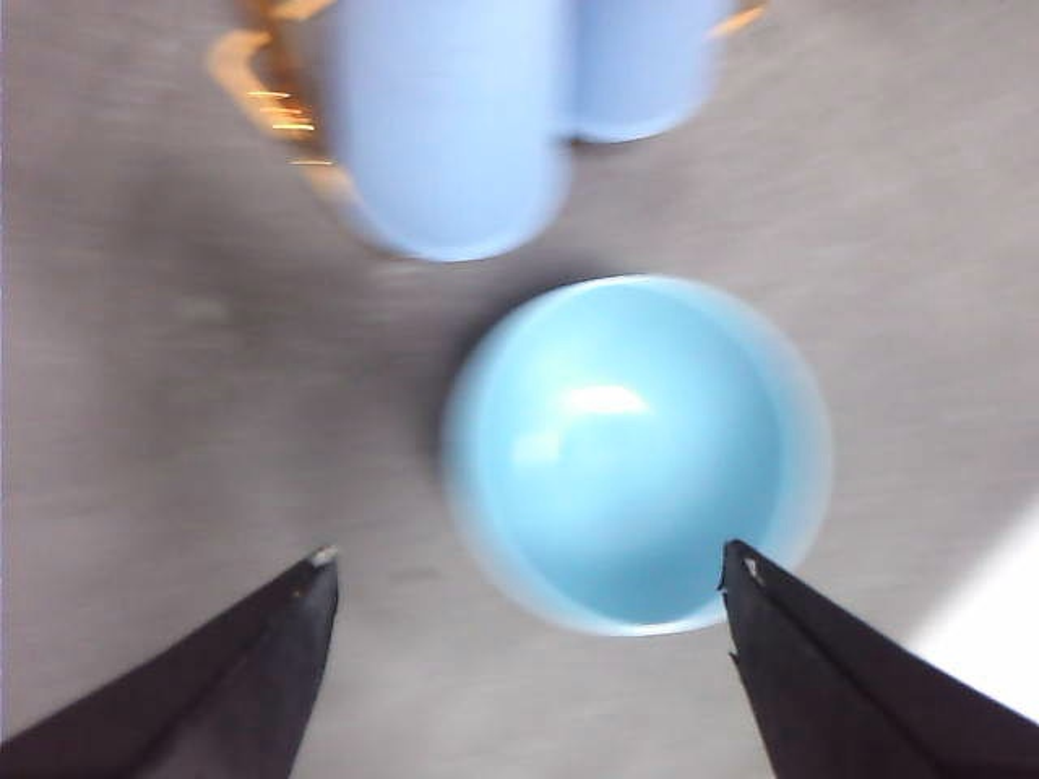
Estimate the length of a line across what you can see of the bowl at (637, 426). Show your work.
True size ≈ 12.5 cm
Edges: (637, 276), (637, 635)
Size in the image = 635 − 276 = 359 px
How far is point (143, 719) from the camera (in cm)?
7.6
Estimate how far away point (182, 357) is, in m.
0.300
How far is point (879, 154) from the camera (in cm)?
36.1
